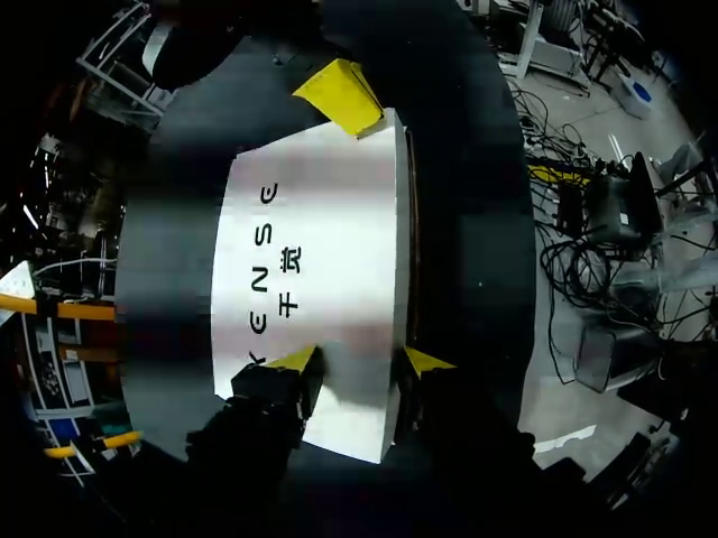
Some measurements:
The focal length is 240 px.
The range from the camera to the spot at (403, 183) is 11.1 cm.
The camera is separated from the spot at (530, 270) by 13.7 cm.
Weighing the spot at (184, 409) against the spot at (286, 348) for camera distance, the nearer is the spot at (286, 348).
The camera is separated from the spot at (389, 195) by 10.3 cm.
Ranking the spot at (536, 128) and the spot at (448, 120) by depth, the farther comes out as the spot at (536, 128).
